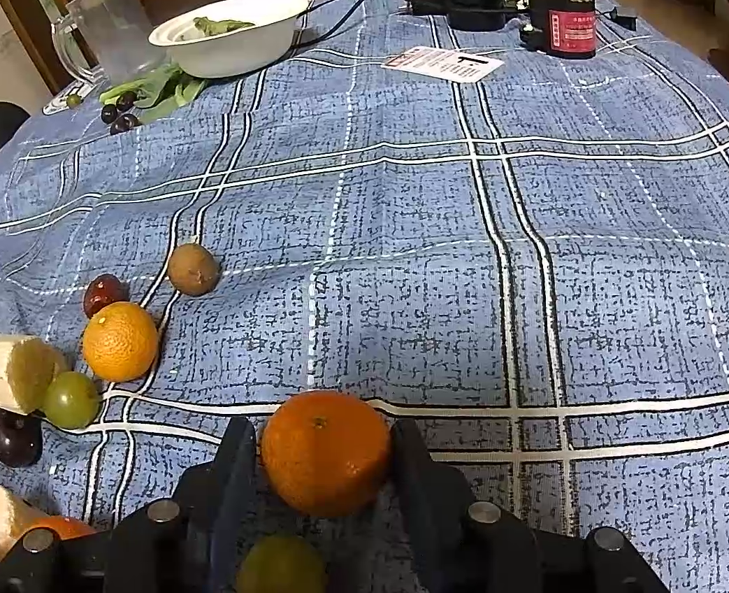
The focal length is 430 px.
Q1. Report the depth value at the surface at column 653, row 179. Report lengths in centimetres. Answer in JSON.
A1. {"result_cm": 17.5}

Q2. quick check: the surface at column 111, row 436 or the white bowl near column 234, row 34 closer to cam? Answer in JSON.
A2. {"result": "surface at column 111, row 436"}

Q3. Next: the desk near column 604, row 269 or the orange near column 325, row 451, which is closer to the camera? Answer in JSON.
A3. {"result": "orange"}

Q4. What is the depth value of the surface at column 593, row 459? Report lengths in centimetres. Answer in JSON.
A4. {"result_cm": 10.8}

